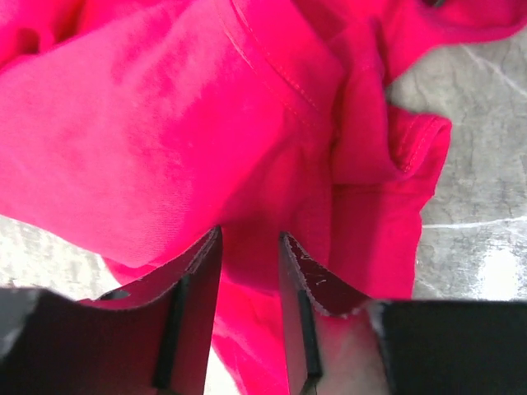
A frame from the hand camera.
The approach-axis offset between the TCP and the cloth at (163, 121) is 31 mm.
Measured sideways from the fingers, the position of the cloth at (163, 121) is 37 mm left.
